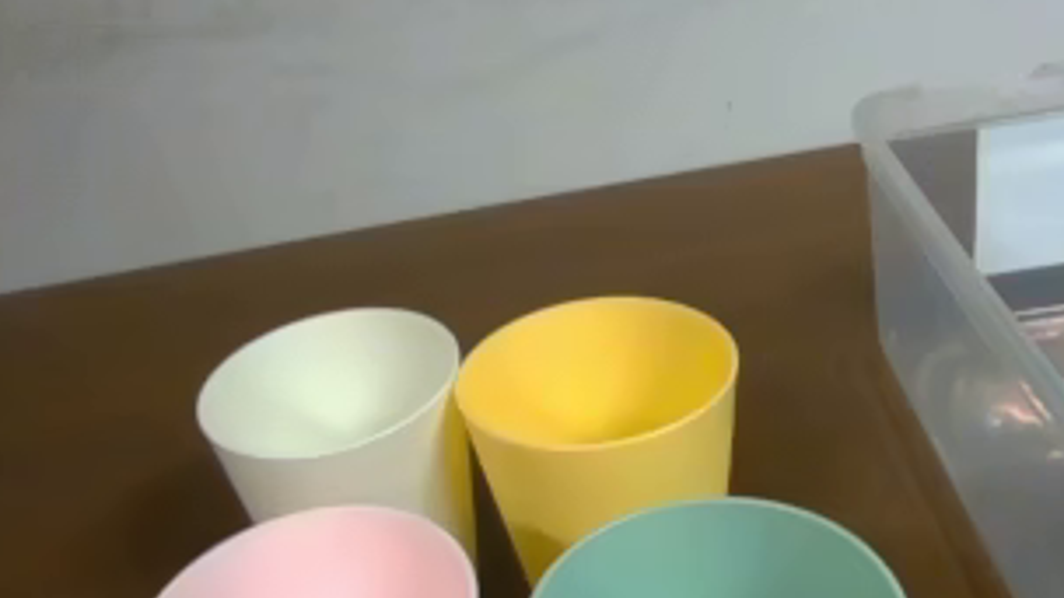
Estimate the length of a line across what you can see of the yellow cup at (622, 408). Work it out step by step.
Real size ≈ 7.4 cm
Opposite edges: (485, 465), (737, 362)
Apparent size = √((737 − 485)² + (465 − 362)²) = 272 px
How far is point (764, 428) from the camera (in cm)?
42.0
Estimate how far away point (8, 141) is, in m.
0.562
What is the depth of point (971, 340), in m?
0.316
